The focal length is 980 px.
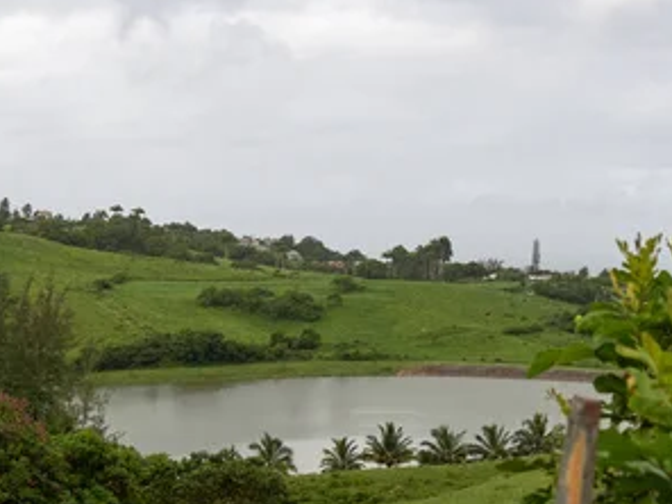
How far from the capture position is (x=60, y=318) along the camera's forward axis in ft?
201

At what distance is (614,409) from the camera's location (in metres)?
3.01

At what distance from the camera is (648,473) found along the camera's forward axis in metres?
2.17

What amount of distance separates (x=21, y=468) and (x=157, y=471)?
5497mm

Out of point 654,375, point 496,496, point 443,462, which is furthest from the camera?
point 443,462

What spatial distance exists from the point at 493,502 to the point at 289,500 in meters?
13.8

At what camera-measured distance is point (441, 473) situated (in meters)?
43.7

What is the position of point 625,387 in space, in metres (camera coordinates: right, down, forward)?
(0.79, 0.37, 2.58)

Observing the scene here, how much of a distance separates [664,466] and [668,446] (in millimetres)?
103

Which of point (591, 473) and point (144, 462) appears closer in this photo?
point (591, 473)

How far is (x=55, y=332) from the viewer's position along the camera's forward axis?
192 ft

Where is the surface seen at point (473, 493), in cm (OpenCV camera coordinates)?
(412, 727, 2888)

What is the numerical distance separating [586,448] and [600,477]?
106 cm

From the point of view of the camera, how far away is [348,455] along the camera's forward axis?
195 ft

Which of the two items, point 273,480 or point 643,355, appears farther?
point 273,480

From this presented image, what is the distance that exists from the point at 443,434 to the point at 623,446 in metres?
58.4

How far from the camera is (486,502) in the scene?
25406 mm

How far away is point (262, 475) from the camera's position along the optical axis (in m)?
36.2

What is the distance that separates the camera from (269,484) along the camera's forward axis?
36.1m

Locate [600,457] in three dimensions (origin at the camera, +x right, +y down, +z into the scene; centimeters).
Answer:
(60, 47, 216)

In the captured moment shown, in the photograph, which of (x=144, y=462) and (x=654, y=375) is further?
(x=144, y=462)

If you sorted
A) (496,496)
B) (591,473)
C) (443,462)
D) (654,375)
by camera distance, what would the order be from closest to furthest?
(591,473), (654,375), (496,496), (443,462)

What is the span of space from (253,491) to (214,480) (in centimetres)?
157
